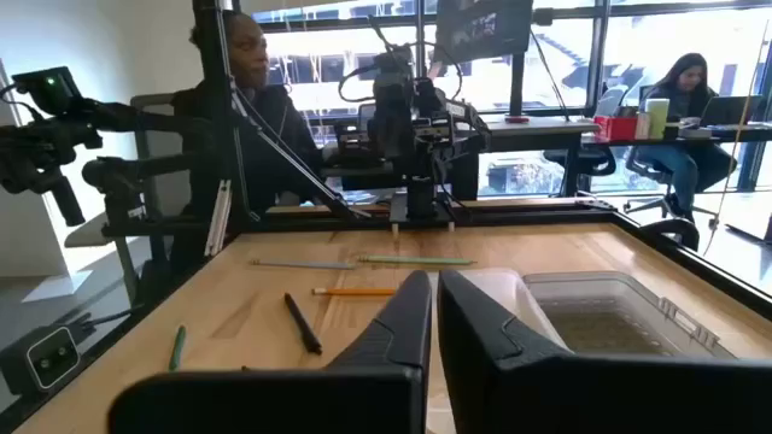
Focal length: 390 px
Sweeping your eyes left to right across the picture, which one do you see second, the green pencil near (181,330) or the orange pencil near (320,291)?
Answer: the orange pencil
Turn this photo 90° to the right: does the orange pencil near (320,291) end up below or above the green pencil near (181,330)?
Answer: below
